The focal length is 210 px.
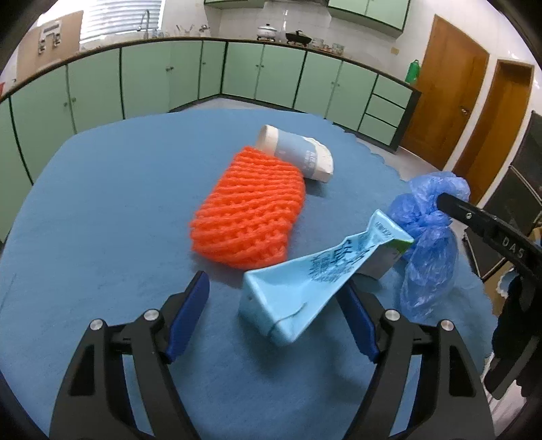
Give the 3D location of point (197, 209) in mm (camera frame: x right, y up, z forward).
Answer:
(-65, 11, 170)

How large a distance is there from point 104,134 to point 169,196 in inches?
9.91

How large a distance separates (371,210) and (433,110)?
281.6 cm

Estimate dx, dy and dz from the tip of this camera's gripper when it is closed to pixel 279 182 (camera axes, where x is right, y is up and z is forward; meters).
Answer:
(0.005, 0.065, 0.027)

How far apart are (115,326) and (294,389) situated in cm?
9.8

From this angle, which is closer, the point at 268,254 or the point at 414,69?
the point at 268,254

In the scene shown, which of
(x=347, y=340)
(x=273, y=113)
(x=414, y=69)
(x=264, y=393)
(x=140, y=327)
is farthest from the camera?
(x=414, y=69)

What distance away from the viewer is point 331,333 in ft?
0.382

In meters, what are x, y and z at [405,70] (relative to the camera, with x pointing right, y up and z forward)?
(1.574, 1.816, 1.599)

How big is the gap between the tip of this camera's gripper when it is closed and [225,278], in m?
0.032

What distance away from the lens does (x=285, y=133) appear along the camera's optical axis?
19.8cm

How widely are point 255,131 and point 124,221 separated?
0.228 metres

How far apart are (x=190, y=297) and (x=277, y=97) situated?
2374 mm

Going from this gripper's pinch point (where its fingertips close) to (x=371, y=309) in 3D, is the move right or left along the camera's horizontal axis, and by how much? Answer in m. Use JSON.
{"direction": "right", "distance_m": 0.043}

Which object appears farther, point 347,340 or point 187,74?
point 187,74

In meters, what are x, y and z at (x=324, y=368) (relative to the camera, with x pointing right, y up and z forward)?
(0.031, -0.088, 0.100)

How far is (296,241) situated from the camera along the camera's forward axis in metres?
0.163

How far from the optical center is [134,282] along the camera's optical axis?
0.116 m

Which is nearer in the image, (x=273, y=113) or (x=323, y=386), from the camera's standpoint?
(x=323, y=386)

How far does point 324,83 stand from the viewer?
172.1 centimetres

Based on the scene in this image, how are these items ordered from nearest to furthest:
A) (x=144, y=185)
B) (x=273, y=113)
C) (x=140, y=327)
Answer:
1. (x=140, y=327)
2. (x=144, y=185)
3. (x=273, y=113)

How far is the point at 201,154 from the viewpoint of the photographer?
9.09 inches

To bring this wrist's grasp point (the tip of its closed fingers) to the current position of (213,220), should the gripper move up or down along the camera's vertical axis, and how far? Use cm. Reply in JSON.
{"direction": "up", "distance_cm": 3.6}

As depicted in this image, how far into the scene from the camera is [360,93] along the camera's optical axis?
5.403 ft

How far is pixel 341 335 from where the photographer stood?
0.116 metres

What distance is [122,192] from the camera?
0.556 ft

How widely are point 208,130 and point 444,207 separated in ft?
1.031
